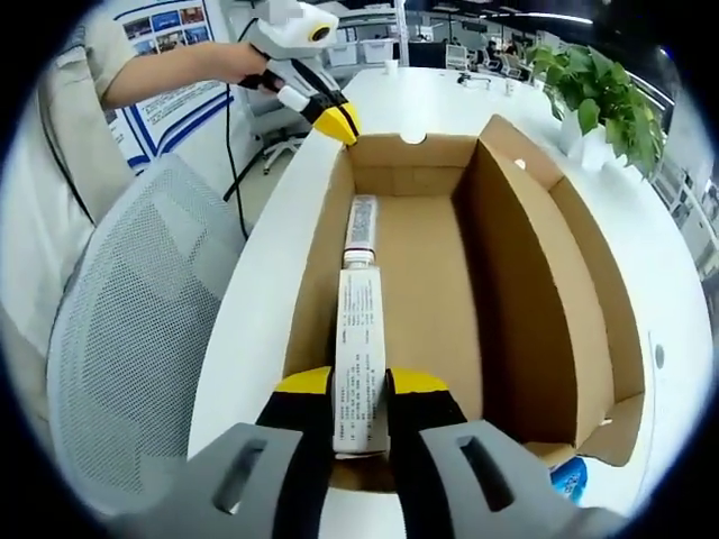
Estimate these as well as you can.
Prompt: Is the carton seen at column 360, row 357 nearer than 0.2 m to the camera or not? Format: JSON
Response: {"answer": true}

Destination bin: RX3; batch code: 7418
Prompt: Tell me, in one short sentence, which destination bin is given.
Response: The destination bin is RX3.

Prompt: What's the distance from my viewpoint to the spot at pixel column 321, row 337? Answer in meters. Format: JSON
Response: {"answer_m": 0.155}

Prompt: What is the distance between the camera and the open box seen at column 539, row 292? Answer in meters. Format: JSON
Response: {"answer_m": 0.123}

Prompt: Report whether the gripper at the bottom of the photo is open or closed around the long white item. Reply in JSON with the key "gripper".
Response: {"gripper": "closed"}

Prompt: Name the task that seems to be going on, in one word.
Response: Packing

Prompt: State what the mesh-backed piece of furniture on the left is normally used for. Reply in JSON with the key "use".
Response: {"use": "sitting"}

Prompt: How much more depth does the spot at pixel column 223, row 166 have than the spot at pixel column 438, row 317? Answer in meters. Format: JSON
Response: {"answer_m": 1.348}

